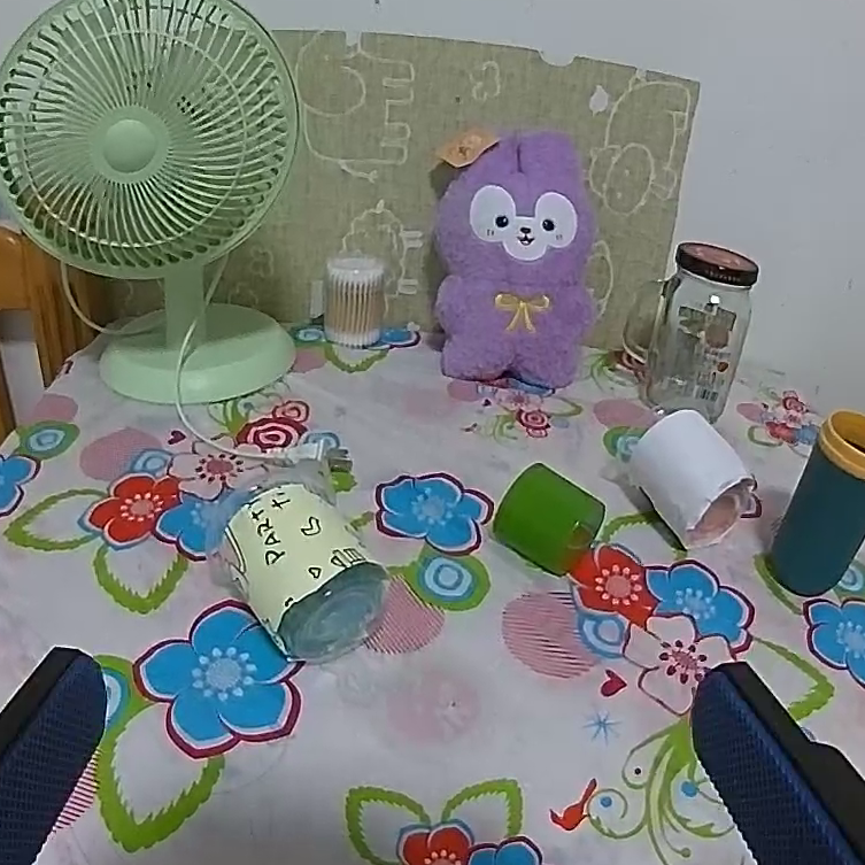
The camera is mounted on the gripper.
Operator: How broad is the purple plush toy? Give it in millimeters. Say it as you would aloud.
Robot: one hundred twenty-one millimetres
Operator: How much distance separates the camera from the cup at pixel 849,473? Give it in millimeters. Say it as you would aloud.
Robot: three hundred thirty-nine millimetres
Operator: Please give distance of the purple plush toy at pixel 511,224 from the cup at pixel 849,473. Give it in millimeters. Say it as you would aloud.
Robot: three hundred thirty-one millimetres
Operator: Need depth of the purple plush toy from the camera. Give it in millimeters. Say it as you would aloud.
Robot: five hundred fifty millimetres
